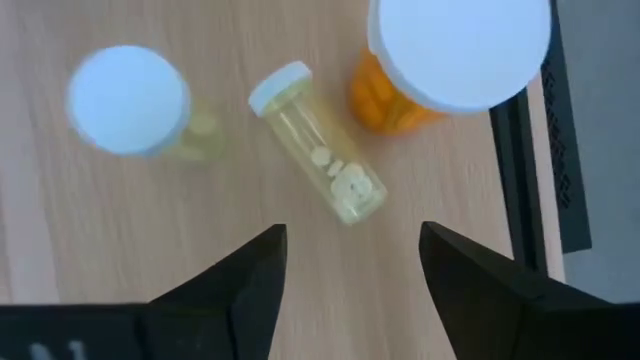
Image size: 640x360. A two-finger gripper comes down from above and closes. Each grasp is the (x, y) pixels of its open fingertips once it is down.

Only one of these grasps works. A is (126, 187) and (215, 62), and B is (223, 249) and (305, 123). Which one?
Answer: A

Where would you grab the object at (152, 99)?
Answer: [[136, 190], [209, 60]]

